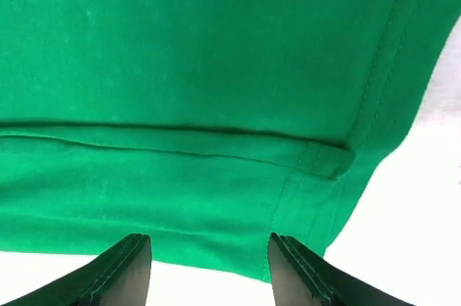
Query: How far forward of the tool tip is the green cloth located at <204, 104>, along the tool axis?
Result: Something like 1.3 inches.
